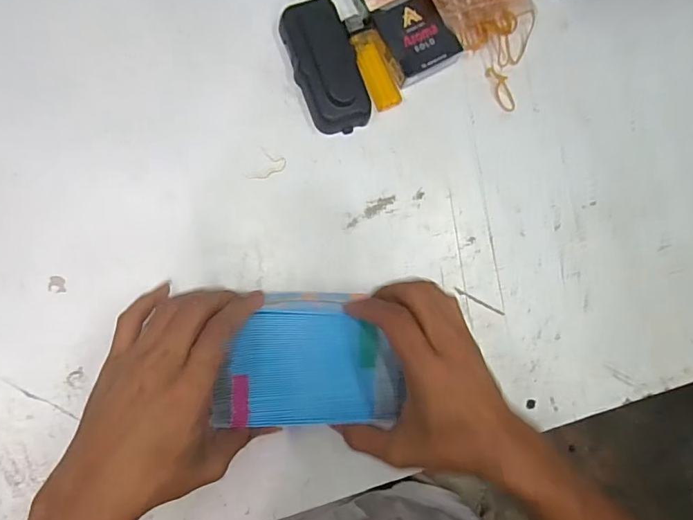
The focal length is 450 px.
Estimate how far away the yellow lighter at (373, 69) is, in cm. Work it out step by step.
Edges: (354, 15), (393, 107)
Real size ≈ 8.8 cm
Size in the image = √((393 - 354)² + (107 - 15)²) = 100 px
Depth = focal length · real size / size in the image = 450 · 8.8 / 100 = 39.6 cm
